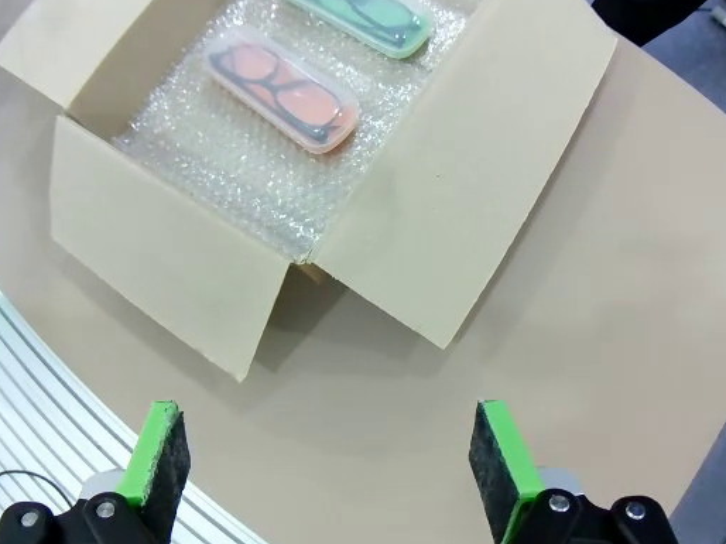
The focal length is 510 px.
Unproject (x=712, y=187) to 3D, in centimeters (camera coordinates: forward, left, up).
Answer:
(41.7, -34.5, 8.6)

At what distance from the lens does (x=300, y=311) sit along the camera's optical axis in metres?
0.43

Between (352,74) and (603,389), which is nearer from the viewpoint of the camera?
(603,389)

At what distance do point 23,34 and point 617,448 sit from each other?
69.5 cm

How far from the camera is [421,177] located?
349 millimetres

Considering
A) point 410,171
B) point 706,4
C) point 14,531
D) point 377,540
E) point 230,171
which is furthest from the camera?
point 706,4

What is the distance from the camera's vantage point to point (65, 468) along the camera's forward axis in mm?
562

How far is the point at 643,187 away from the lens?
1.385 ft

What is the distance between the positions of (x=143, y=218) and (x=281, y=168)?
135 mm

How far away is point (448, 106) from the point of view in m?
0.35

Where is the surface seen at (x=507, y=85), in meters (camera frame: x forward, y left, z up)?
(0.367, -0.111, 0.145)

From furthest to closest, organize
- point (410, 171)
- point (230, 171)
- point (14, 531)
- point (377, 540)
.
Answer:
point (230, 171) → point (377, 540) → point (410, 171) → point (14, 531)

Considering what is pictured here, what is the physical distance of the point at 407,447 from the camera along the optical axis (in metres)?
0.40

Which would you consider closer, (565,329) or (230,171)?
(565,329)

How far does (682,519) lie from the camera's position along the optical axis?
3.507 ft

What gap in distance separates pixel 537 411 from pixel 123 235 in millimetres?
366

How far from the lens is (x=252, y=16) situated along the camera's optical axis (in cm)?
47.6

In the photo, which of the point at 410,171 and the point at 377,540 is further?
the point at 377,540

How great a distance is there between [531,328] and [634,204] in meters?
0.15

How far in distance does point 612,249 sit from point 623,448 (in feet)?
0.58

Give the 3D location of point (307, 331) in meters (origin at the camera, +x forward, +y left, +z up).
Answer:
(0.425, 0.047, -0.050)

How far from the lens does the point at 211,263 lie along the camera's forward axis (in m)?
0.34

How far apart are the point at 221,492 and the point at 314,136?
32.2 cm
